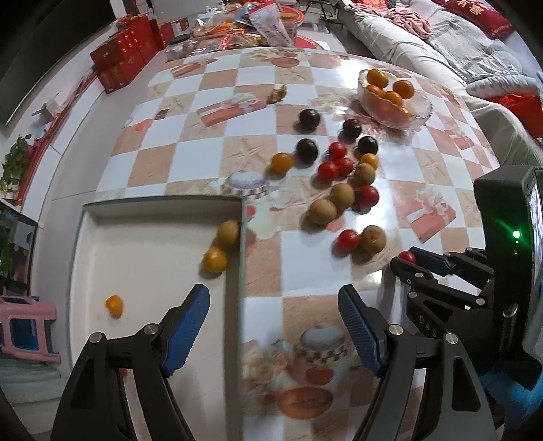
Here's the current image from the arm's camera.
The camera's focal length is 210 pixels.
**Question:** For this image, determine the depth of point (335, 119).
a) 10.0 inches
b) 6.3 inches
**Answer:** a

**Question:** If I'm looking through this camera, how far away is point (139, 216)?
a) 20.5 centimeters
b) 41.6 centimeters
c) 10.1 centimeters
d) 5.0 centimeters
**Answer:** a

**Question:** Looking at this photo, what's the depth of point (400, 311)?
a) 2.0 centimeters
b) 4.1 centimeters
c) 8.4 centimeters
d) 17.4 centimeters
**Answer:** d

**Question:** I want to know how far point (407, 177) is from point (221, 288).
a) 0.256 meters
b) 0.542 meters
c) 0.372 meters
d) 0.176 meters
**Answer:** a

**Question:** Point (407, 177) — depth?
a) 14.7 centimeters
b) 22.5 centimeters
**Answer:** b

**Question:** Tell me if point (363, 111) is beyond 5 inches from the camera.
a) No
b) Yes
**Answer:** b

